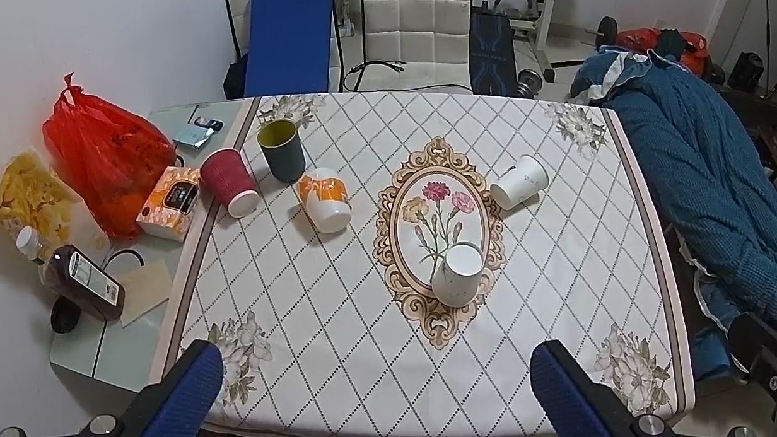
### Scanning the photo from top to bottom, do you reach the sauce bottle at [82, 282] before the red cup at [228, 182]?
no

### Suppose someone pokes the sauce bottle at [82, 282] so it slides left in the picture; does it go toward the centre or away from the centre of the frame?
away from the centre

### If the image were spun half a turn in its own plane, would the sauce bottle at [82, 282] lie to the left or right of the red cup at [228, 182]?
right

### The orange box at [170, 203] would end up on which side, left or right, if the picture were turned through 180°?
right

